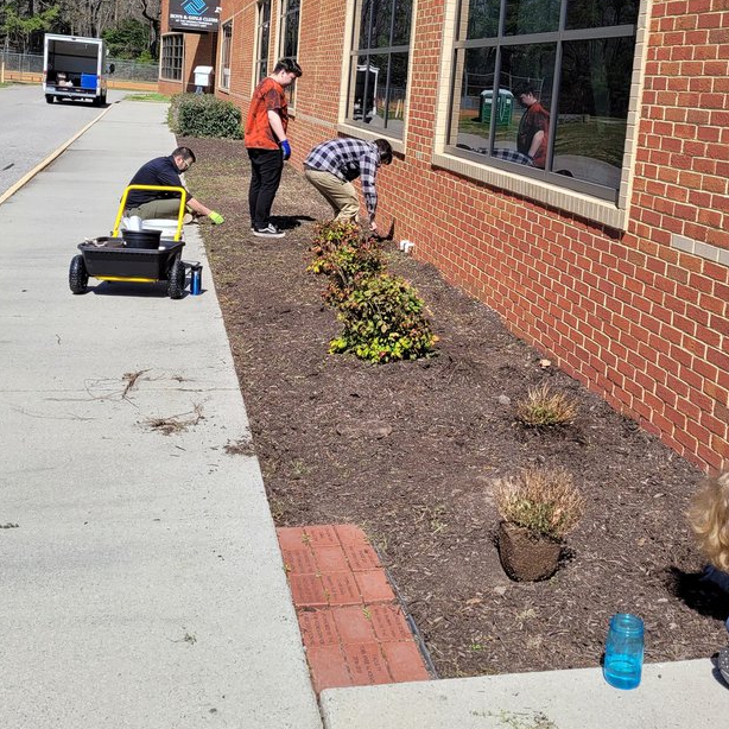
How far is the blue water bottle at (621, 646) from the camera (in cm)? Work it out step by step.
Edges: (627, 613), (620, 689)
Actual size ≈ 23.1 cm
Size in the image = √((627 - 620)² + (689 - 613)²) = 76 px
Focal length ≈ 990 px
Distance from the camera = focal length × actual size / size in the image = 990 × 23.1 / 76 = 300.9 cm
